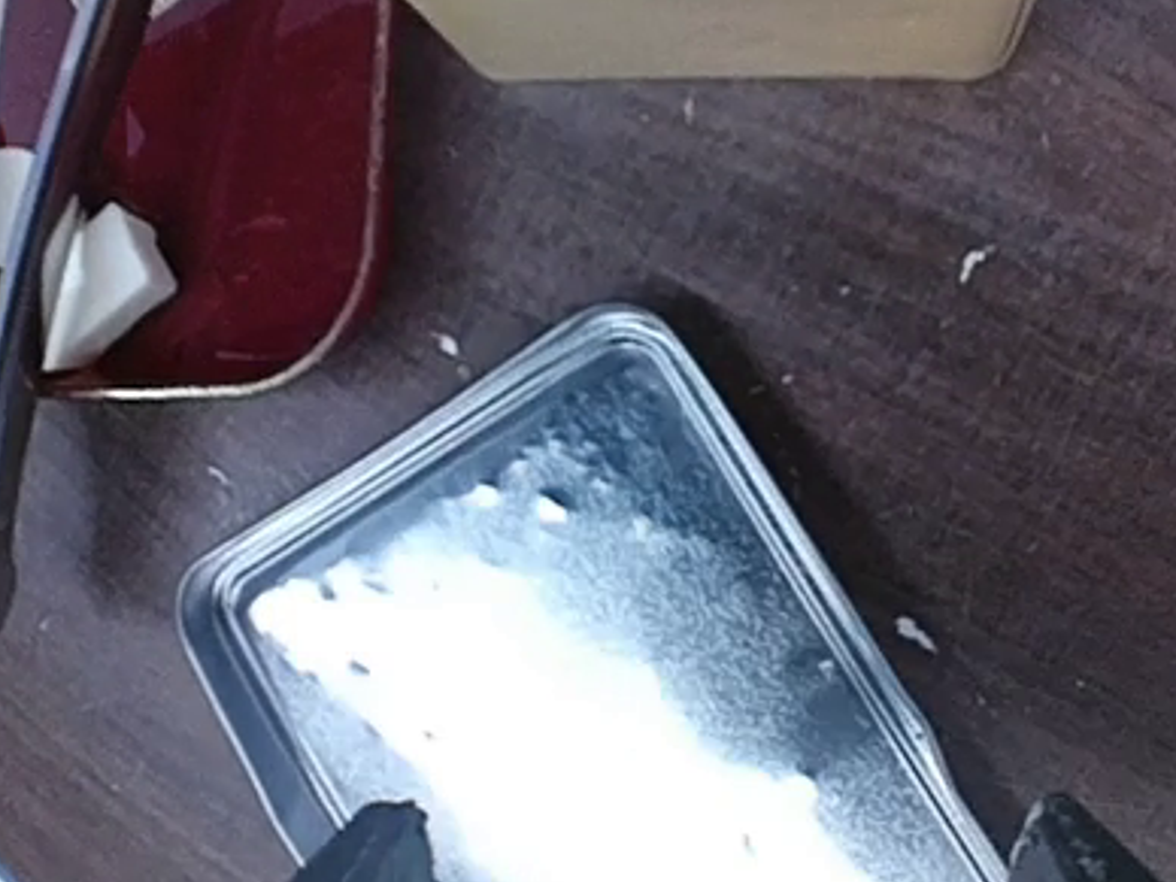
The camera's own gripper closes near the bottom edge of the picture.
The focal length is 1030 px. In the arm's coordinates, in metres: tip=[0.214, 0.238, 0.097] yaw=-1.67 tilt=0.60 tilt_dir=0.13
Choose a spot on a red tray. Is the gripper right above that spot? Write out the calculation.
Red tray: pixel (250, 128)
Spot straight below the gripper: (792, 686)
Offset right in the picture ~ -0.115 m
Offset up in the picture ~ 0.114 m
Picture right, in the arm's axes = (cos(yaw), sin(yaw)) = (cos(-1.67), sin(-1.67)) = (-0.099, -0.995)
Picture up, in the arm's axes = (-sin(yaw), cos(yaw)) = (0.995, -0.099)
Move = offset right * picture right + offset up * picture up = -0.115 * (-0.099, -0.995) + 0.114 * (0.995, -0.099) = (0.125, 0.103) m
Goal = tip + move = (0.214, 0.238) + (0.125, 0.103) = (0.339, 0.341) m
Distance to move = sqrt(0.125**2 + 0.103**2) = 0.162 m
Lined up (within 0.02 m)? 0.162 >= 0.02, so no
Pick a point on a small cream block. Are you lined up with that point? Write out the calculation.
Small cream block: pixel (116, 280)
Spot straight below the gripper: (792, 686)
Offset right in the picture ~ -0.136 m
Offset up in the picture ~ 0.079 m
Picture right, in the arm's axes = (cos(yaw), sin(yaw)) = (cos(-1.67), sin(-1.67)) = (-0.099, -0.995)
Picture up, in the arm's axes = (-sin(yaw), cos(yaw)) = (0.995, -0.099)
Move = offset right * picture right + offset up * picture up = -0.136 * (-0.099, -0.995) + 0.079 * (0.995, -0.099) = (0.092, 0.127) m
Goal = tip + move = (0.214, 0.238) + (0.092, 0.127) = (0.306, 0.365) m
Distance to move = sqrt(0.092**2 + 0.127**2) = 0.157 m
Lined up (within 0.02 m)? 0.157 >= 0.02, so no
